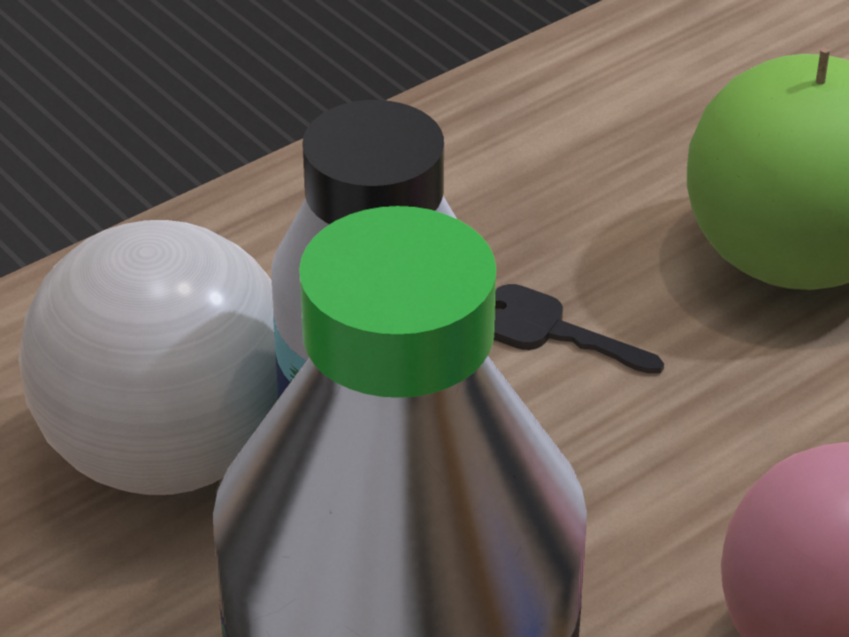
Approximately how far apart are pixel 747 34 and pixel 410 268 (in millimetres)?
385

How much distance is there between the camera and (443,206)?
0.472 m

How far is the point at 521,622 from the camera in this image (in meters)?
0.351

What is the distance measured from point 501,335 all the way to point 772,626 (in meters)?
0.140

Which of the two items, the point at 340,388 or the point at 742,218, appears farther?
the point at 742,218

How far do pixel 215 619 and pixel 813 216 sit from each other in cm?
18.5

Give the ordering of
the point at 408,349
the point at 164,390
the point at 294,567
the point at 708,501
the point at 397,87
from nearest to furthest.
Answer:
the point at 408,349 < the point at 294,567 < the point at 164,390 < the point at 708,501 < the point at 397,87

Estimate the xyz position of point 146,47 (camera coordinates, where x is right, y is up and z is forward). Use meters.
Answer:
(-0.290, 0.283, 2.279)

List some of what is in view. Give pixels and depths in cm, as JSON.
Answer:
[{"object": "key", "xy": [545, 322], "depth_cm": 58.7}]

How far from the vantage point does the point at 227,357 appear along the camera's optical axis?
0.504 m

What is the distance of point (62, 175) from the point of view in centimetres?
211.7

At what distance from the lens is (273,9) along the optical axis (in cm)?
233.2

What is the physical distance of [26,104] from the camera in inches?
86.75

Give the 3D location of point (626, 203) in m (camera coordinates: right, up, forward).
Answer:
(0.058, 0.033, 0.630)

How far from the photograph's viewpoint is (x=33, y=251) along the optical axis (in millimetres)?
2032

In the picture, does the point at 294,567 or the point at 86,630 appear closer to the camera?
the point at 294,567

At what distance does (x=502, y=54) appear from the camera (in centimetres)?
68.5

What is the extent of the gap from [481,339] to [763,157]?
25.0cm
